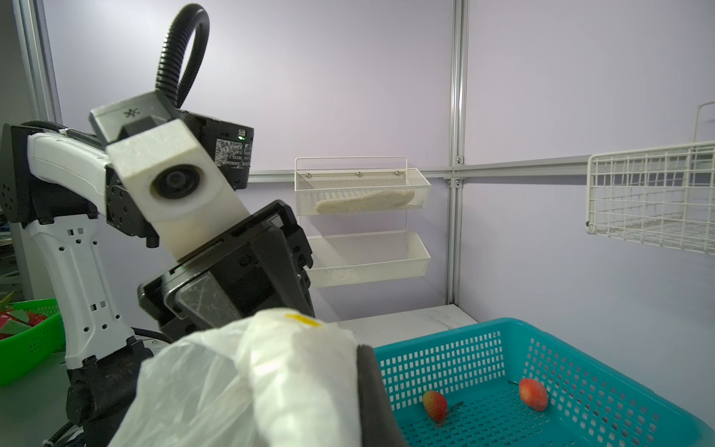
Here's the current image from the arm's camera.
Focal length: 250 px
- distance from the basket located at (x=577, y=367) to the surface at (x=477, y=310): 33.2 cm
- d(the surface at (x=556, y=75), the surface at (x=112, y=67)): 95.4 cm
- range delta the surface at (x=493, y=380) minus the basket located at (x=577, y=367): 7.9 cm
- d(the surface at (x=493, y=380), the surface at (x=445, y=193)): 48.0 cm
